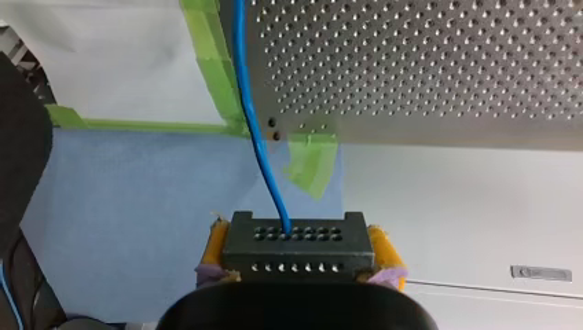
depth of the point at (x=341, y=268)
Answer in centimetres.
11.3 centimetres.
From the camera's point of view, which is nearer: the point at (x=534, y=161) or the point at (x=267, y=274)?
The point at (x=267, y=274).
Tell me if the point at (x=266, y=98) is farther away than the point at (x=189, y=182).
No.
